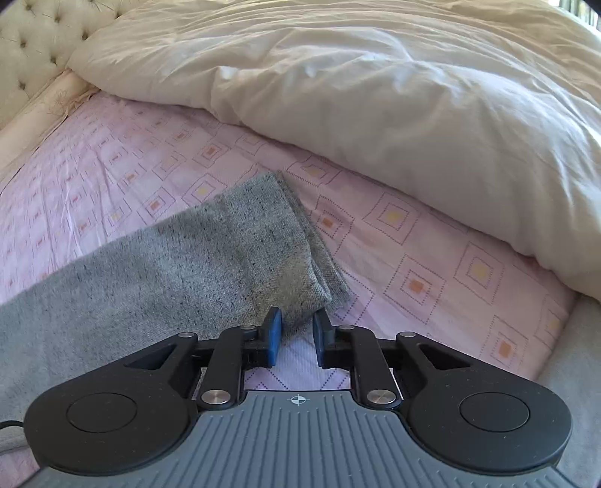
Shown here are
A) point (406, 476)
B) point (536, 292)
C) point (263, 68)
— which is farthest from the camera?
point (263, 68)

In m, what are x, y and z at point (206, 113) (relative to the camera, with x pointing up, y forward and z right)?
(0.182, 0.327, -0.124)

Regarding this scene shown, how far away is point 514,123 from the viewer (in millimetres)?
139

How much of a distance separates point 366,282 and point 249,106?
0.20m

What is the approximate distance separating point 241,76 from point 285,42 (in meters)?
0.07

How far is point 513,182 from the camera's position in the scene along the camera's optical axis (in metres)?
0.14

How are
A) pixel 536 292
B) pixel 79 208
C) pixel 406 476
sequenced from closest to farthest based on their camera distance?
pixel 406 476, pixel 536 292, pixel 79 208

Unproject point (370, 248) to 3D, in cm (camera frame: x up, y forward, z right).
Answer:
(0.1, 19.9, 5.2)

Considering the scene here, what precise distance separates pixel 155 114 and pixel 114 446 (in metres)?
0.45

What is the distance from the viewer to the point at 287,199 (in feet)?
0.73

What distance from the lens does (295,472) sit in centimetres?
3.7

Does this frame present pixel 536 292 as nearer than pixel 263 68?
Yes

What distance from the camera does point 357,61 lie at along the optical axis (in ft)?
0.67

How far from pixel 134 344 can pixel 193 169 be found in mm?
180

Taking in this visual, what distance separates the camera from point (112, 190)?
275mm

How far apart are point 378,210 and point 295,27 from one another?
0.847ft

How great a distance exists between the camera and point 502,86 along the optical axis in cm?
15.9

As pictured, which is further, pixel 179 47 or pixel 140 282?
pixel 179 47

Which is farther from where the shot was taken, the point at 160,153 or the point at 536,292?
the point at 160,153

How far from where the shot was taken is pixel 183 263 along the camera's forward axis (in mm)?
201

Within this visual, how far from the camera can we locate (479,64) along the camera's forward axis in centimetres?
20.1

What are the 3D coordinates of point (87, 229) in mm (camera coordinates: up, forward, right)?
(23, 249, -239)

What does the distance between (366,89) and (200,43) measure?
304 mm
